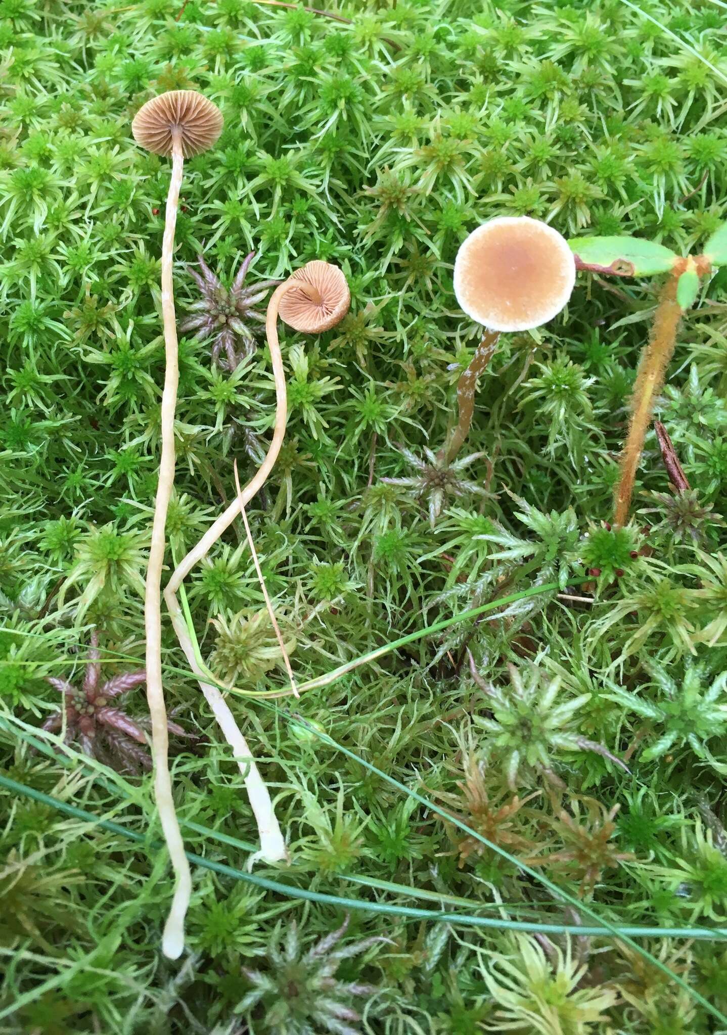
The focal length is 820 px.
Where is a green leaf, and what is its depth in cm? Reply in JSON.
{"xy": [622, 255], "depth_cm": 10.9}
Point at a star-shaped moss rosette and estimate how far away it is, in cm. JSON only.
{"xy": [103, 716], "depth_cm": 11.5}
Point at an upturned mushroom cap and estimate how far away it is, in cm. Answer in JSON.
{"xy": [514, 273], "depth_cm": 10.9}
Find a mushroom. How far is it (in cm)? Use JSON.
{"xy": [175, 140], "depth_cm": 13.3}
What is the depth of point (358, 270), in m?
0.143
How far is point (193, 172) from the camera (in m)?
0.145
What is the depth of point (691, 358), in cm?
13.8
